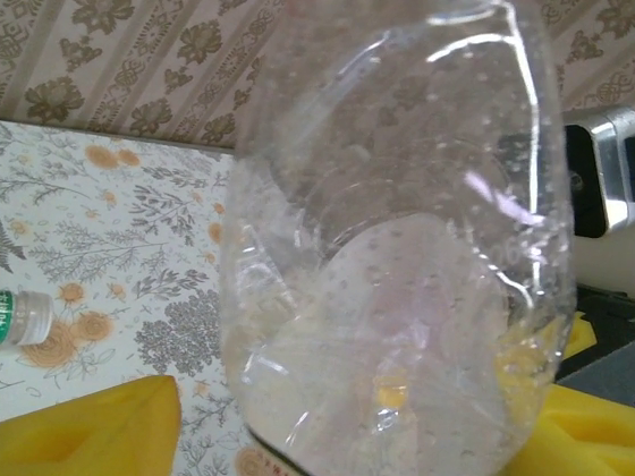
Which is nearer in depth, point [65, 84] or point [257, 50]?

Point [65, 84].

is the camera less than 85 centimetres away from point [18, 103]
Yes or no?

Yes.

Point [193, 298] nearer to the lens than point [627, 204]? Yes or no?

No.

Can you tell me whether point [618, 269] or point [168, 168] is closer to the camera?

Point [618, 269].

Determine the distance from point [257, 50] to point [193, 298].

38.5 centimetres.

